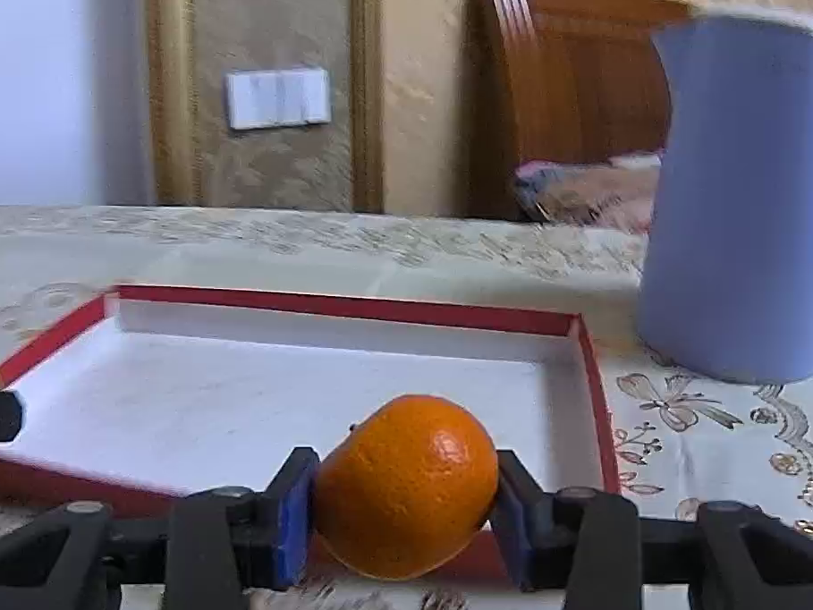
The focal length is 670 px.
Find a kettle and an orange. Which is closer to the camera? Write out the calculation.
Kettle: at (757, 252), depth ≈ 37.3 cm
Orange: at (403, 490), depth ≈ 11.4 cm
Comparison: 11.4 < 37.3
Answer: orange
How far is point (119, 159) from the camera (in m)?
1.05
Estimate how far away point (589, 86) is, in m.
1.36
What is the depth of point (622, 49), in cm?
140.3
